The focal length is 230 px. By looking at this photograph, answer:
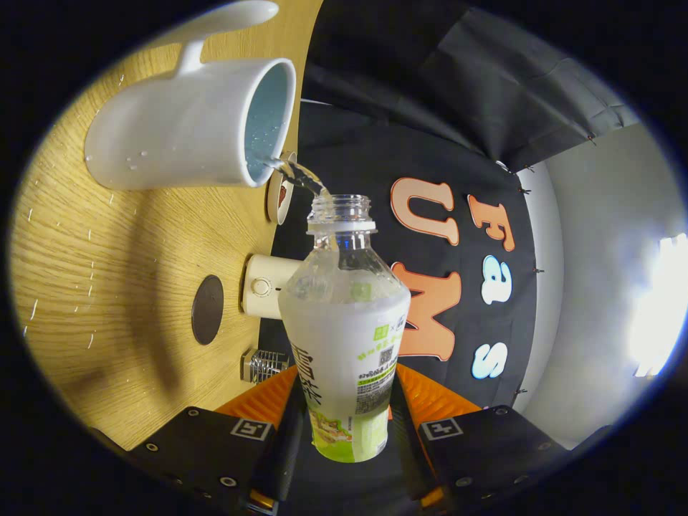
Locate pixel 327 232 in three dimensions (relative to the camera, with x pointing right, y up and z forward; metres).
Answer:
(-0.006, 0.012, 0.093)

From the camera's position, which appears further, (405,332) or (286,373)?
(405,332)

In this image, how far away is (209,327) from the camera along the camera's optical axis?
246 mm

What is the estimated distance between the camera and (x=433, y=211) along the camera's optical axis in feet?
2.81

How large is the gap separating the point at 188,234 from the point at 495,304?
1.06 metres

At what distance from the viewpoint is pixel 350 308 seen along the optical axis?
0.261 ft

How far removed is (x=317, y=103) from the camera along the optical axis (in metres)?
0.88

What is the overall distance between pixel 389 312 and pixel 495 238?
1.12 metres

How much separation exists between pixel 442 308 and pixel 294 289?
30.04 inches

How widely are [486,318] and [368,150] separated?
36.27 inches

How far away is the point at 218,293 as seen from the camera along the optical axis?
0.27 meters

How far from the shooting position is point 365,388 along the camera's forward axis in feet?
0.30

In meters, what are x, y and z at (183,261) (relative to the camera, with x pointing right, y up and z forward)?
(-0.143, -0.002, 0.173)

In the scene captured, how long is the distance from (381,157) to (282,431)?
98.5cm

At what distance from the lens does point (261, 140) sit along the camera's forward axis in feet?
0.33

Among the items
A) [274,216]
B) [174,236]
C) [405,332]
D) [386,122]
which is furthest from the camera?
[386,122]

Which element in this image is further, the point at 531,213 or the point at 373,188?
the point at 531,213

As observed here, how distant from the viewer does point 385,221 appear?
0.78 m

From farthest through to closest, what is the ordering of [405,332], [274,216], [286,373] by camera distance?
[405,332]
[274,216]
[286,373]

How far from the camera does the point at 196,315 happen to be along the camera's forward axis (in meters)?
0.21

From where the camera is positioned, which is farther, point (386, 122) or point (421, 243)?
point (386, 122)

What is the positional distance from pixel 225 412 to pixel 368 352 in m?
0.07

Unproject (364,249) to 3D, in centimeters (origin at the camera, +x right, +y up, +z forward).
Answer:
(0.8, 0.4, 9.7)
